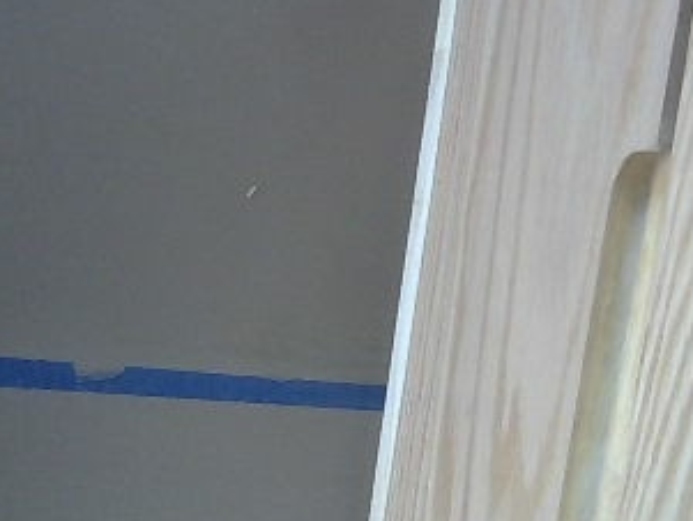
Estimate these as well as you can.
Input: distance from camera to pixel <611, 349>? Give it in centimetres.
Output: 25.6
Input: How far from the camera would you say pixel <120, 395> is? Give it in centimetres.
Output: 37.3
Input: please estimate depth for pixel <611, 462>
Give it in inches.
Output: 10.0
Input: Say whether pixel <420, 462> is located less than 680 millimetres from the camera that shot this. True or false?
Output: true
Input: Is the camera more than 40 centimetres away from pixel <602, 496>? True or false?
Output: false
